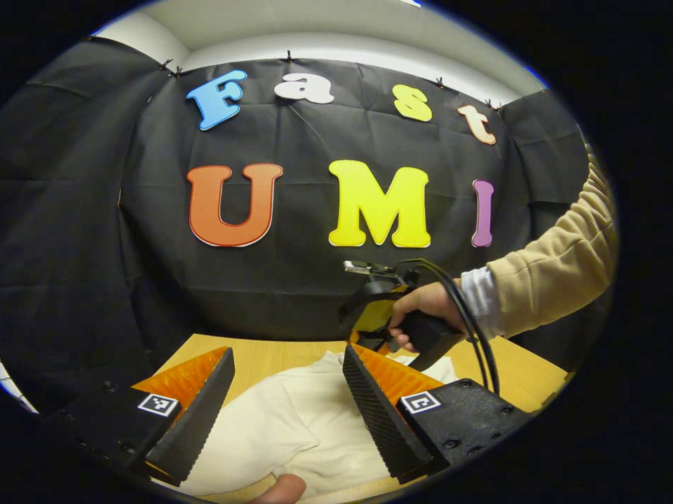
What distance is the point at (x=203, y=320) from the camera at? Answer in a sentence. The range from the camera to the point at (x=203, y=320) is 57.4 centimetres.
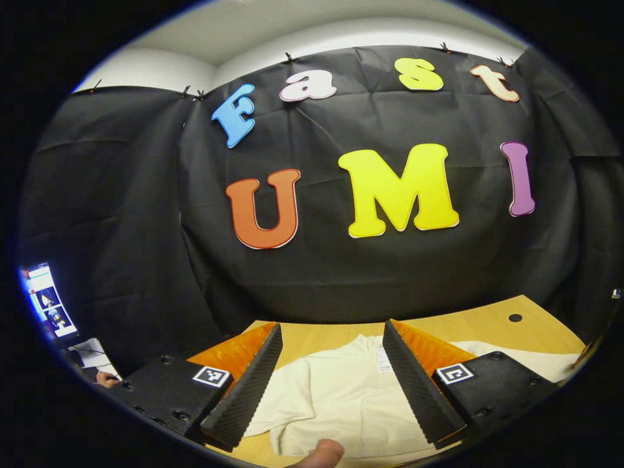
What distance is the point at (x=183, y=158) from the camera at? Answer in a sentence. The range from the camera to the point at (x=183, y=158) is 74.7 centimetres.
